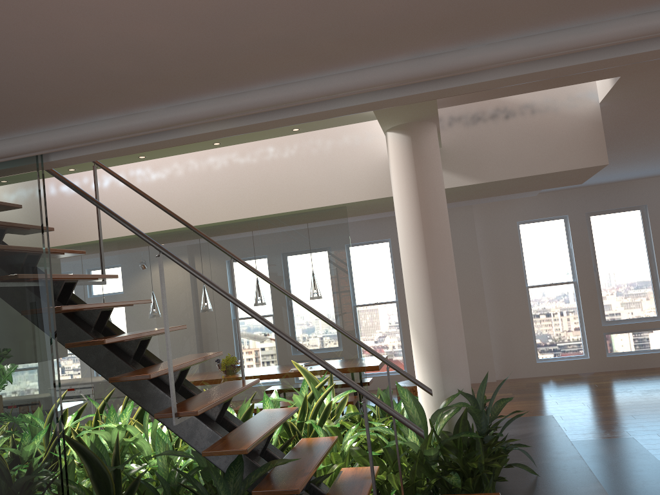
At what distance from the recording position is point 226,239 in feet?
15.6

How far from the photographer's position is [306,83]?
77.0 inches

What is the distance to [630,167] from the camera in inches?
281

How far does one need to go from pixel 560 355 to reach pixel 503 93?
6.05 metres

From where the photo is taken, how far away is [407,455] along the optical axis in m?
3.64

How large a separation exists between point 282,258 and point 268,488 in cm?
249

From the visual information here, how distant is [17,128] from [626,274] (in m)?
8.36

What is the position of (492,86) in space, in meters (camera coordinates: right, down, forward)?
(0.58, -0.58, 2.05)

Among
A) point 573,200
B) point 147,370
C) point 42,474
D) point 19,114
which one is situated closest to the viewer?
point 19,114

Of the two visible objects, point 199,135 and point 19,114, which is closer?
point 19,114

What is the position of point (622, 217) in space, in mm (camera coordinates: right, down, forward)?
(4314, -441, 8418)

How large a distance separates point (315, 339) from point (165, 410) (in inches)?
85.8

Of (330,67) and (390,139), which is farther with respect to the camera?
(390,139)

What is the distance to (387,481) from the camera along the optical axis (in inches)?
123

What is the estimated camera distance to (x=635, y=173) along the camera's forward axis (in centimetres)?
768

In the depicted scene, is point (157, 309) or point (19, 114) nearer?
point (19, 114)

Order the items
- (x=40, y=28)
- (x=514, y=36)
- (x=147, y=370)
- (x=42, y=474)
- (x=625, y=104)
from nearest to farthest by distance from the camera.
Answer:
(x=40, y=28)
(x=514, y=36)
(x=42, y=474)
(x=147, y=370)
(x=625, y=104)

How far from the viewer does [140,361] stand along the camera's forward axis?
289cm

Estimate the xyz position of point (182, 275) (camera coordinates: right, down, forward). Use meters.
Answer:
(-1.24, 0.24, 4.81)

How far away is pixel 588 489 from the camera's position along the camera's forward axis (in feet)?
10.3

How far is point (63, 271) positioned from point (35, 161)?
3054mm

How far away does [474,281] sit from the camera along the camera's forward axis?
28.3 feet

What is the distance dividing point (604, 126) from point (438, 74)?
3457mm
